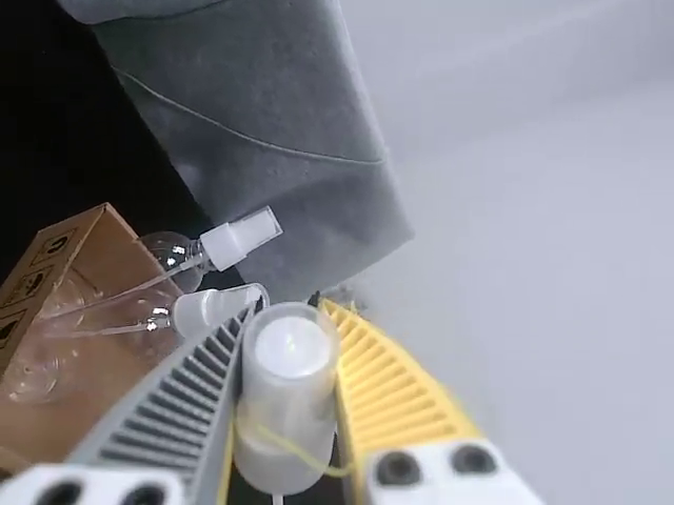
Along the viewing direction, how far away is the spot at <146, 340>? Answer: ~0.242 m
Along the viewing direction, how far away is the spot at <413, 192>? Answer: ~0.894 m
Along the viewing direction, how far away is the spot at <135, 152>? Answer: ~0.455 m
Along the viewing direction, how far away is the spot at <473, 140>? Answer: ~0.924 m
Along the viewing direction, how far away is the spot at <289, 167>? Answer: ~0.455 m
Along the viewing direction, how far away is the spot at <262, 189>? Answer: ~0.465 m
